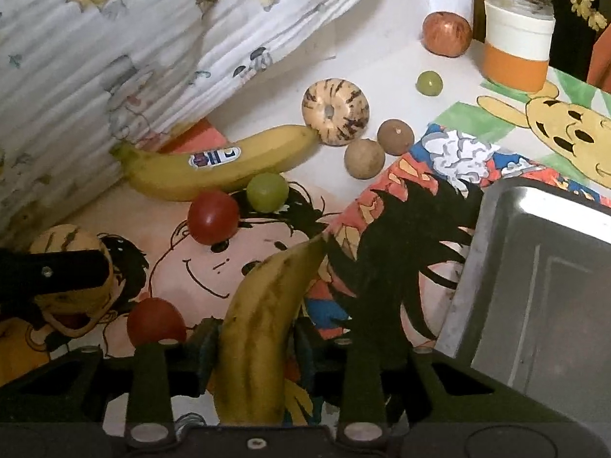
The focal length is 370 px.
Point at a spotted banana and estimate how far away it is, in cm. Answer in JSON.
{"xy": [260, 333], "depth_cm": 12.0}
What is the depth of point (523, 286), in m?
0.160
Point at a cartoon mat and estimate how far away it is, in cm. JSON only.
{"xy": [204, 275], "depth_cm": 20.9}
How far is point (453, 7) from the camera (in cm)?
37.7
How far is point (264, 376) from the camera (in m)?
0.112
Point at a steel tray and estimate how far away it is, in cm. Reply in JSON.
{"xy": [545, 284], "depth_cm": 15.6}
